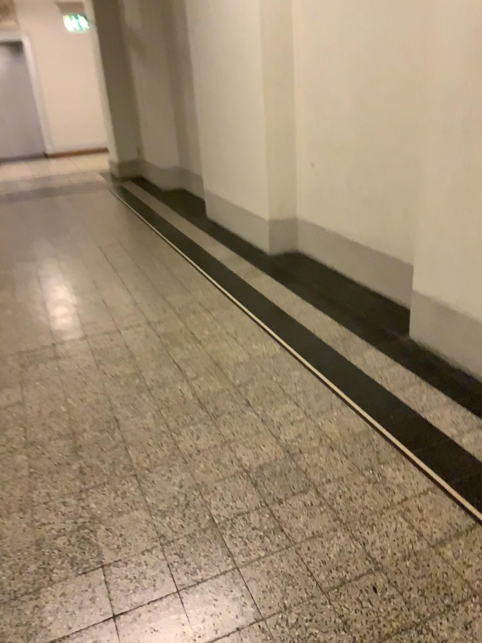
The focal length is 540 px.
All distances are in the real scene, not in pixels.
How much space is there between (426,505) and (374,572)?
1.16 feet

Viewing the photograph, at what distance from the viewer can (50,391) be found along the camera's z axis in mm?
2734

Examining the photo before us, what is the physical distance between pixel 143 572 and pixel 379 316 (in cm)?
208

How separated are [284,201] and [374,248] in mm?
1145

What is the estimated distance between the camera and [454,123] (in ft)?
7.66

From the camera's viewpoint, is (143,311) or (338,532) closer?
(338,532)

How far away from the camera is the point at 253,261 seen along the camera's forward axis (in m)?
4.30

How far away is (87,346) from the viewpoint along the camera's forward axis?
3.16 meters

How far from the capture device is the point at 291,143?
4266mm

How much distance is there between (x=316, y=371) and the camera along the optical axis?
8.89 feet

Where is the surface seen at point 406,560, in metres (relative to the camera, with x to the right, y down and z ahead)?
(0.52, 0.77, 1.68)

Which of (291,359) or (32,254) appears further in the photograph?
(32,254)

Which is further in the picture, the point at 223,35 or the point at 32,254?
the point at 32,254

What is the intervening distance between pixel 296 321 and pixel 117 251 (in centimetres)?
217

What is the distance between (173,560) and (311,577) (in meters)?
0.45

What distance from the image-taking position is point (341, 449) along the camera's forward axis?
2.17 m

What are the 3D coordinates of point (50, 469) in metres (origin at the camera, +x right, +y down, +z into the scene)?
(-0.78, 0.63, 2.19)

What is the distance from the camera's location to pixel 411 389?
250cm

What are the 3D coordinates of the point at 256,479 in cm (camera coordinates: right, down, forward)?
(6, 63, 205)

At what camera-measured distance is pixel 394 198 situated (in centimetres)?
326

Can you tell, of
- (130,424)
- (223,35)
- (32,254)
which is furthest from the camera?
(32,254)

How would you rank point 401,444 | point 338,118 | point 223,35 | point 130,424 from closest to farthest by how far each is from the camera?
point 401,444, point 130,424, point 338,118, point 223,35

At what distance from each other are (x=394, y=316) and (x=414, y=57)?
1.41 metres
